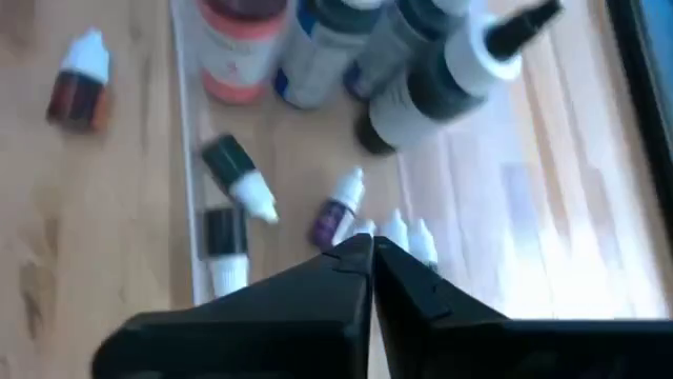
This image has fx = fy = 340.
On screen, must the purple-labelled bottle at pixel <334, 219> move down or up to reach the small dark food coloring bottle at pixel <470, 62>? up
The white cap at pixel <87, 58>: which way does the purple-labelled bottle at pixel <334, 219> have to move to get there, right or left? left
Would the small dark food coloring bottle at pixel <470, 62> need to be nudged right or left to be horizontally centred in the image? left
